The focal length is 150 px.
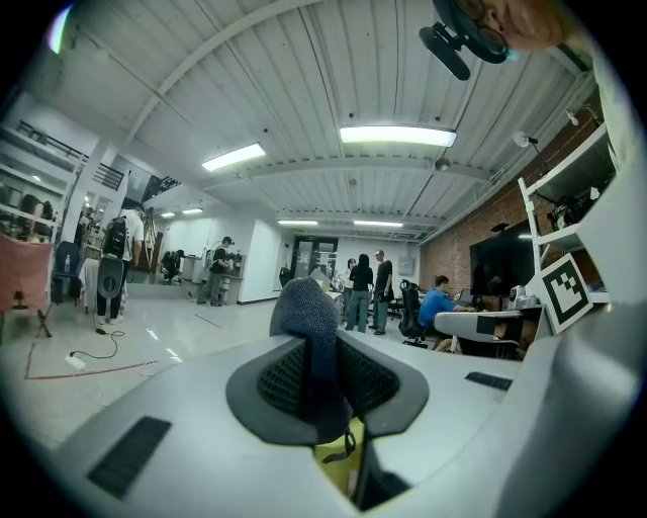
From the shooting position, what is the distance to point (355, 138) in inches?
55.94

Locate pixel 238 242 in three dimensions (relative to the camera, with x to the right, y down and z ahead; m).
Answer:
(-2.320, -0.379, 3.974)

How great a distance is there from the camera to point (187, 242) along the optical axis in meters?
4.180

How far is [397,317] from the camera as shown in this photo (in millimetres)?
4456

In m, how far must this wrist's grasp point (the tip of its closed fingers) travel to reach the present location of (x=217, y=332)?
2.619

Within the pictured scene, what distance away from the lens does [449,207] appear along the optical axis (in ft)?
9.854

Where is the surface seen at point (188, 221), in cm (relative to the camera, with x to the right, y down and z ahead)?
(-467.8, -122.9, 436.1)

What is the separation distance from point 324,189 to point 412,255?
3.715 metres

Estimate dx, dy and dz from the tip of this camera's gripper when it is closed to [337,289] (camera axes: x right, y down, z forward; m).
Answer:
(0.364, 0.751, 3.456)

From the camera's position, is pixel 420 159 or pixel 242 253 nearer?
pixel 420 159

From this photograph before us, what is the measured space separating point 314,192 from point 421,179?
89.50 inches

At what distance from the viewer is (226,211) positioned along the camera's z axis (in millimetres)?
4226

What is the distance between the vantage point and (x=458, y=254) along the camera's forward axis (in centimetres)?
273.4

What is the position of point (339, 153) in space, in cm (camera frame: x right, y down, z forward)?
(28.3, -163.5, 217.4)

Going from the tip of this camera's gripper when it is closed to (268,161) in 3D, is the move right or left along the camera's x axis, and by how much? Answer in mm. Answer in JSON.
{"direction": "left", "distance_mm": 974}

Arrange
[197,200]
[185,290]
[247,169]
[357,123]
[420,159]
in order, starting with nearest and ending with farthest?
[357,123] → [420,159] → [247,169] → [185,290] → [197,200]

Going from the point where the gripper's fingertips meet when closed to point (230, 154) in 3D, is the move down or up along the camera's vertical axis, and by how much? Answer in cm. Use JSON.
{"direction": "up", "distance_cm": 146.9}

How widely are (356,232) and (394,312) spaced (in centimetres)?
296.8

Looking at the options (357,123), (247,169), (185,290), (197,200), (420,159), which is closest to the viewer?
(357,123)

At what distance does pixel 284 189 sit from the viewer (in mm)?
3460

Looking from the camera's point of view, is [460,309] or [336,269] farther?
[336,269]

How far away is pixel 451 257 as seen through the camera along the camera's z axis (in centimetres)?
302.0

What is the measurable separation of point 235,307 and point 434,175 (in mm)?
5087

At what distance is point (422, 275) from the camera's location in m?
4.628

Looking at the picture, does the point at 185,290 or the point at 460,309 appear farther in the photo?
the point at 185,290

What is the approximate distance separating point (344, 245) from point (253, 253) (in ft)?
9.440

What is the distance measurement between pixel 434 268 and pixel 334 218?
3.295 metres
